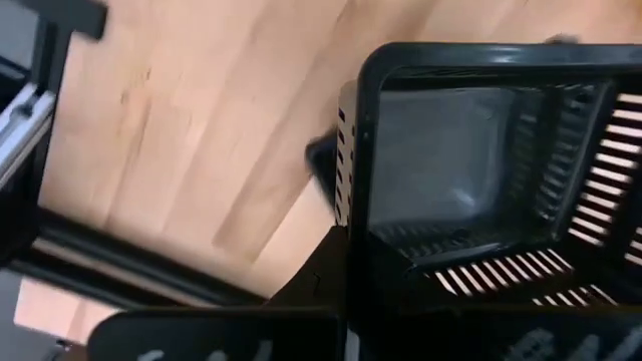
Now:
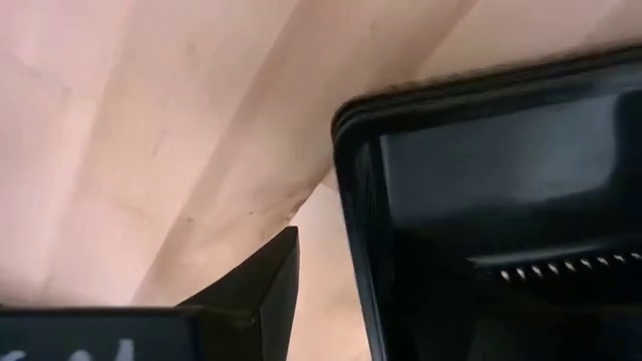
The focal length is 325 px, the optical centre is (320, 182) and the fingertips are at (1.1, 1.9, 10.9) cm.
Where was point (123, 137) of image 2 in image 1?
[217, 142]
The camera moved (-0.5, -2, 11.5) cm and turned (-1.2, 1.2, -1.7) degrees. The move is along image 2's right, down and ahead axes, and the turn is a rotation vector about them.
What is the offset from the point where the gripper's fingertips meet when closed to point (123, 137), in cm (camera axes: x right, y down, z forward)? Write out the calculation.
Same point in image 1: (217, 142)
Lens distortion: small
Corrected for the turn = (217, 142) rotated by (1.2, -1.2, 1.7) degrees = (210, 132)
Parallax in x = 210 - 123 = 87 px
Pixels from centre = 210 - 320 = -110 px
Depth = (focal length · move right - pixels from centre · move ahead) / parallax = (325 · (-0.5) - (-110) · 11.5) / 87 = (-162.5 - (-1265)) / 87 = 1102.5 / 87 = 12.7 cm
Right of the camera = (x - centre x) · depth / focal length = (123 - 320) · 12.7 / 325 = -7.7 cm
Down from the camera = (y - centre y) · depth / focal length = (137 - 182) · 12.7 / 325 = -1.8 cm
Offset = (right, down, depth) - fingertips = (-7.7, -1.8, 12.7) - (1.1, 1.9, 10.9) = (-8.8, -3.7, 1.8) cm
Between the fingers? no
